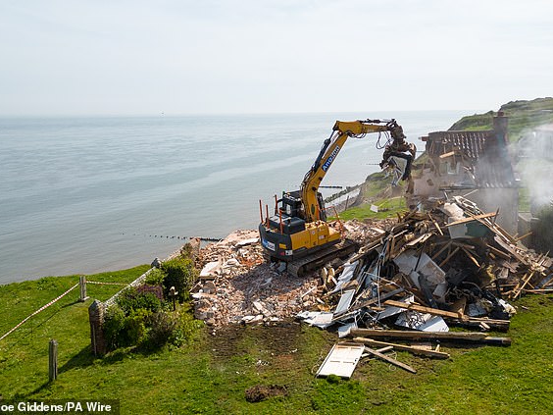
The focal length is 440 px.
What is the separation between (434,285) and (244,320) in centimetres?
714

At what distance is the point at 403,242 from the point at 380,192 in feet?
87.0

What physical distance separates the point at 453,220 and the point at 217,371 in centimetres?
1083

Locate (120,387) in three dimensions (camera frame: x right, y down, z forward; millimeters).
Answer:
(-4217, 4843, 11930)

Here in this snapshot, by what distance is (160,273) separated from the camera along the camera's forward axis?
1708cm

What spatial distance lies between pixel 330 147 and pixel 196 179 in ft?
171

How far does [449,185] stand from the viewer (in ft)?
79.5

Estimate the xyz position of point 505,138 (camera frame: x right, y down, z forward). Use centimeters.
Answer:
(1369, -410, 2581)

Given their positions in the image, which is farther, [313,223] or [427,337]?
[313,223]

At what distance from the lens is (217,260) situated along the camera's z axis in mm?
21570

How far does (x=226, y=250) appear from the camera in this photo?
22782 mm

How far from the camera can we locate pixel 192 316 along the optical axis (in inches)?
652

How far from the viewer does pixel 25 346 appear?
14714 millimetres

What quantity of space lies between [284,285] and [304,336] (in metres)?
3.87

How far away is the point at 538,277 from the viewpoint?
56.6 feet

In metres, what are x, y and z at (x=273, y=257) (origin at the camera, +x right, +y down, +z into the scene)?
(-0.15, 2.27, 19.90)

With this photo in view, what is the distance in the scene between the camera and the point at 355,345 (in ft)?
43.8

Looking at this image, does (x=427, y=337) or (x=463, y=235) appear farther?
(x=463, y=235)

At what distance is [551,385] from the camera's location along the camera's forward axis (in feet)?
36.0

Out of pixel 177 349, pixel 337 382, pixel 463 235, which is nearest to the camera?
pixel 337 382

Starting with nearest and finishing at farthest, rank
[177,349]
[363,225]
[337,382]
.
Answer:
[337,382]
[177,349]
[363,225]

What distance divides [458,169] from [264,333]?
16680 mm
